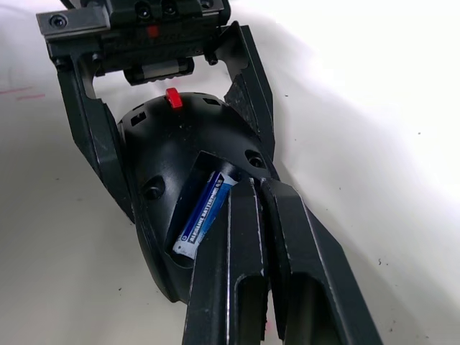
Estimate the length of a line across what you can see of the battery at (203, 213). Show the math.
Actual size ≈ 3.2 cm
Edge pixels: (181, 253), (225, 175)
Size in the image = √((225 − 181)² + (253 − 175)²) = 90 px
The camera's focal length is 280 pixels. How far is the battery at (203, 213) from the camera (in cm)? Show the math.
Depth = focal length × actual size ÷ size in the image = 280 × 3.2 ÷ 90 = 10.0 cm
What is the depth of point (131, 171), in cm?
11.2
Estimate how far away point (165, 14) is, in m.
0.11
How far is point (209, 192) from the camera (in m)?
0.10
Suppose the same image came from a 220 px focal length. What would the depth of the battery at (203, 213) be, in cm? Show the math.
Depth = focal length × actual size ÷ size in the image = 220 × 3.2 ÷ 90 = 7.8 cm
